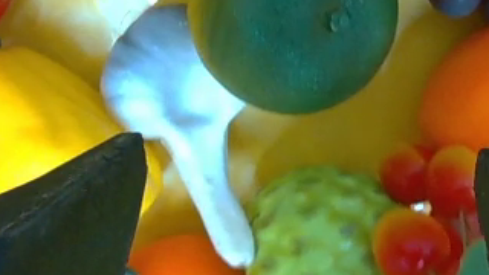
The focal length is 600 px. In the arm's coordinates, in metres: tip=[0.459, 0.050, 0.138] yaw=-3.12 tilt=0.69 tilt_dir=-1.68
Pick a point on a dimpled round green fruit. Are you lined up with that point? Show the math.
Dimpled round green fruit: at (292, 6)
Where the gripper would land, going straight down: (292, 106)
Offset right in the picture: about -0.001 m
Offset up in the picture: about 0.034 m
Picture right, in the arm's axes = (cos(yaw), sin(yaw)) = (cos(-3.12), sin(-3.12)) = (-1.000, -0.022)
Picture up, in the arm's axes = (-sin(yaw), cos(yaw)) = (0.022, -1.000)
Move = offset right * picture right + offset up * picture up = -0.001 * (-1.000, -0.022) + 0.034 * (0.022, -1.000) = (0.002, -0.034) m
Goal = tip + move = (0.459, 0.050) + (0.002, -0.034) = (0.461, 0.016) m
Distance to move = sqrt(0.002^2 + (-0.034)^2) = 0.034 m
Lined up (within 0.02 m)? 0.034 >= 0.02, so no
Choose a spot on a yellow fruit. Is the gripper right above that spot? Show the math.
Yellow fruit: at (6, 115)
Where the gripper would land, going straight down: (292, 106)
Offset right in the picture: about -0.095 m
Offset up in the picture: about -0.004 m
Picture right, in the arm's axes = (cos(yaw), sin(yaw)) = (cos(-3.12), sin(-3.12)) = (-1.000, -0.022)
Picture up, in the arm's axes = (-sin(yaw), cos(yaw)) = (0.022, -1.000)
Move = offset right * picture right + offset up * picture up = -0.095 * (-1.000, -0.022) + (-0.004) * (0.022, -1.000) = (0.095, 0.006) m
Goal = tip + move = (0.459, 0.050) + (0.095, 0.006) = (0.554, 0.056) m
Distance to move = sqrt(0.095^2 + 0.006^2) = 0.095 m
Lined up (within 0.02 m)? 0.095 >= 0.02, so no
